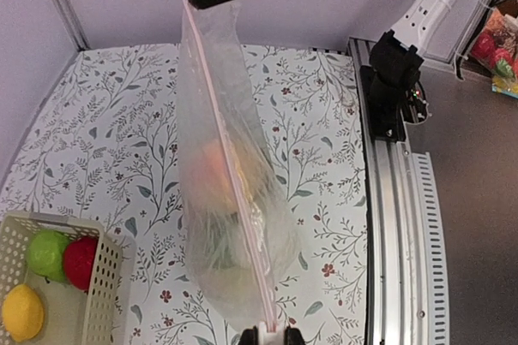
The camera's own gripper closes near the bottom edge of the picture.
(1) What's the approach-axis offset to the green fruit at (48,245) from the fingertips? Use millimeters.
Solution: roughly 196 mm
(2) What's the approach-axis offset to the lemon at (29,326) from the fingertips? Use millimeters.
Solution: roughly 117 mm
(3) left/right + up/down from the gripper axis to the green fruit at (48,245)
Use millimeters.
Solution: 309 mm to the left and 118 mm down
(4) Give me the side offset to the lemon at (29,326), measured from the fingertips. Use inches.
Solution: 13.7 in to the left
